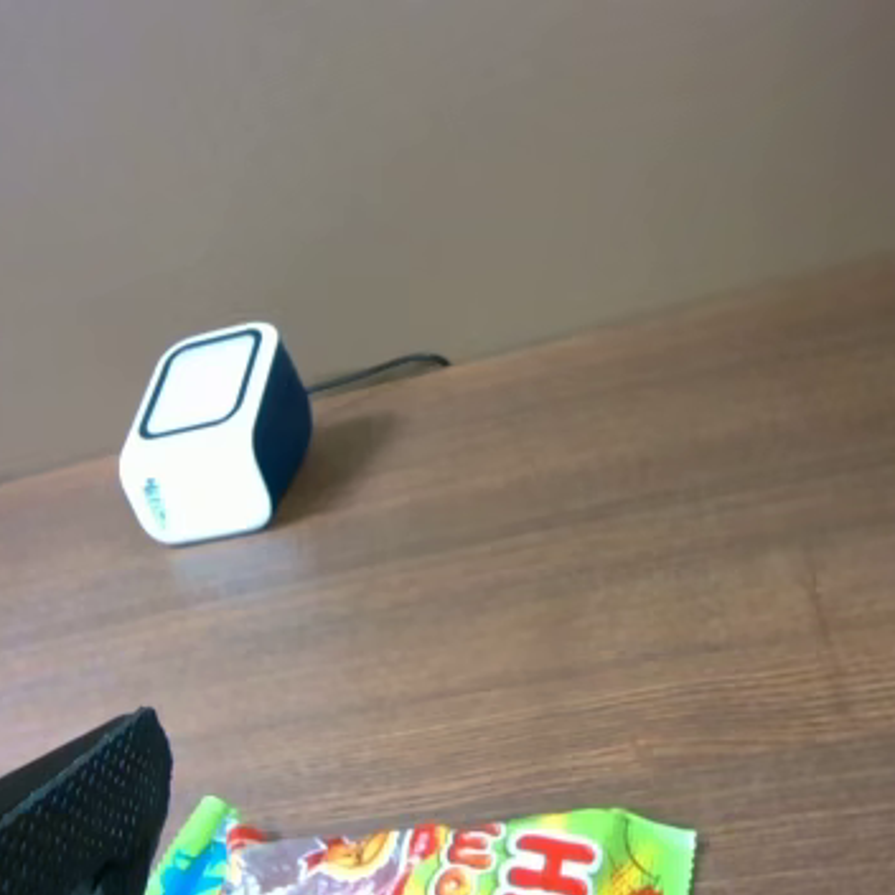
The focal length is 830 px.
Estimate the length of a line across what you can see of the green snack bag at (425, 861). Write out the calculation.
True size ~ 14.8 cm
Edge pixels: (230, 861), (690, 861)
Size in the image = 690 - 230 = 460 px
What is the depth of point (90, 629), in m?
0.451
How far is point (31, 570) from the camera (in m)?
0.529
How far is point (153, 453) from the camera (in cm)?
47.9
